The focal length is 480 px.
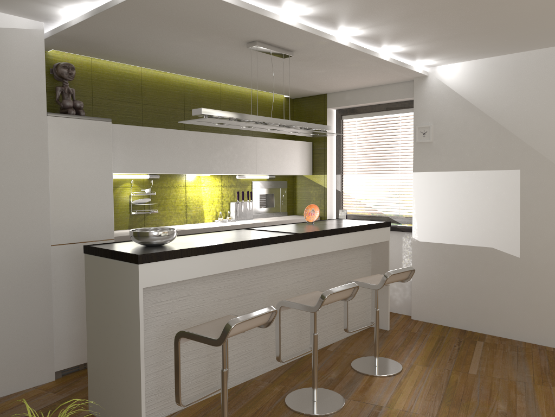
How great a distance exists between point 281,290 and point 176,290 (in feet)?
3.51

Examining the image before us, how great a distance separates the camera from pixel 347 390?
3577 millimetres

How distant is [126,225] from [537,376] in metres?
3.84

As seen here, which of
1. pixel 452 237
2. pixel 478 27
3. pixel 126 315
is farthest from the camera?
pixel 452 237

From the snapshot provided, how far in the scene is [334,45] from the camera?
396cm

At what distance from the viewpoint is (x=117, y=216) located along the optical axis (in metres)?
4.64

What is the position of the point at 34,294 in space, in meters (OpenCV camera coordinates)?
(-1.84, 0.65, 3.64)

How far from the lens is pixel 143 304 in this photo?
9.96ft

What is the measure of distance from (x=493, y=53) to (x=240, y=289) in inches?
128

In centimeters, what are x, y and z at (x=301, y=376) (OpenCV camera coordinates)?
(19, 134, 383)

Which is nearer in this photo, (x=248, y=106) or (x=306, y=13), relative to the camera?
(x=306, y=13)

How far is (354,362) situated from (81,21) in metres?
3.38

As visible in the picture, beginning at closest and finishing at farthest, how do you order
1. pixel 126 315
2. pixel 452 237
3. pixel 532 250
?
pixel 126 315
pixel 532 250
pixel 452 237

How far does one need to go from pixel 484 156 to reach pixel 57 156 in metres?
3.92

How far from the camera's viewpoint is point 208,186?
5.48 meters

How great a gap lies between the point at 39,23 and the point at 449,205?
13.5ft

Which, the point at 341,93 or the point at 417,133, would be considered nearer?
the point at 417,133

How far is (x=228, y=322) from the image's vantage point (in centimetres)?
244

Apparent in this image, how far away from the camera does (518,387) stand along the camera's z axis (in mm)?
3603

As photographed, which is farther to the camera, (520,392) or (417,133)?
(417,133)

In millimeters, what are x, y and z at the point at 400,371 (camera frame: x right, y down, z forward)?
(1002, 1324, 3908)

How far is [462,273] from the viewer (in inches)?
197

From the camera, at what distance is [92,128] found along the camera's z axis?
3938mm
